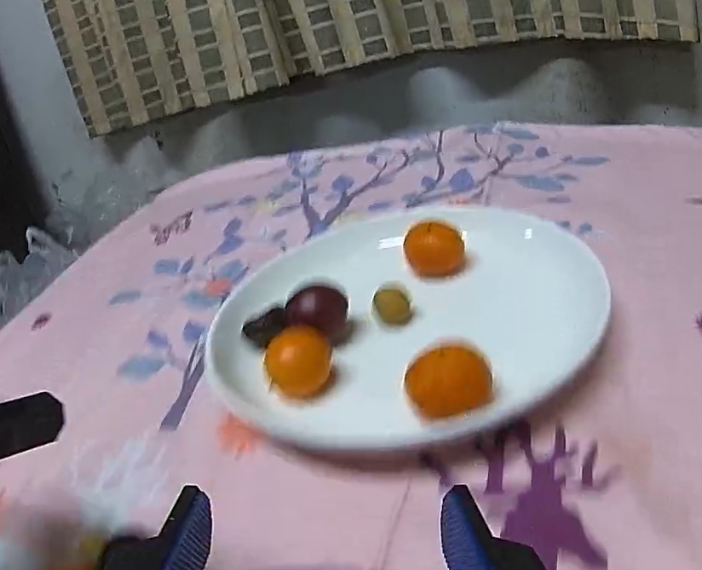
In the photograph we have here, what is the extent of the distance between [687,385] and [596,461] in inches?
2.98

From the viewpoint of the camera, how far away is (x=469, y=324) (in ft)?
1.075

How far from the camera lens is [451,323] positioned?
1.091 ft

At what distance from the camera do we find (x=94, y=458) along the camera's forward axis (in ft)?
0.988

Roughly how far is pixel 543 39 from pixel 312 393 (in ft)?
3.017

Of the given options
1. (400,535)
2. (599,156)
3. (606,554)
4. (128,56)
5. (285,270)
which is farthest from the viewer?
(128,56)

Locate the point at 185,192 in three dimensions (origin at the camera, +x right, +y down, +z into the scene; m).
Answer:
(-0.236, -0.139, 0.727)

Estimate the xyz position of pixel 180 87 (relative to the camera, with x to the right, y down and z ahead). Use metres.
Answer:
(-0.398, -0.485, 1.153)

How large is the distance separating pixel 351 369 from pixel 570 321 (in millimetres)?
136

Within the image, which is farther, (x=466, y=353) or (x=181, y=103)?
(x=181, y=103)

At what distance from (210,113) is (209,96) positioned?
0.194 meters

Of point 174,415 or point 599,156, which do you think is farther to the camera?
point 599,156

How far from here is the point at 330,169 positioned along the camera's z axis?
64.4cm

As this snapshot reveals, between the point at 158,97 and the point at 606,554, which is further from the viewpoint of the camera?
the point at 158,97

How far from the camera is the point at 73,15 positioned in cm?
109.4

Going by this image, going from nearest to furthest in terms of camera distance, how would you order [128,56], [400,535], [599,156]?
[400,535] < [599,156] < [128,56]

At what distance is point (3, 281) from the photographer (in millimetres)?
1121

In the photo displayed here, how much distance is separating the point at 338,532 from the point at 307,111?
3.482 ft

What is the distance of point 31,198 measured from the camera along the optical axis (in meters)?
1.466

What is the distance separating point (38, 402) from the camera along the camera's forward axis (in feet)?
0.515

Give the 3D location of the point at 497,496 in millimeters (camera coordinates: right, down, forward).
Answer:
(67, 92, 215)

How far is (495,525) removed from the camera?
202 millimetres

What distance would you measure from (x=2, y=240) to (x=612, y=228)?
165.7cm
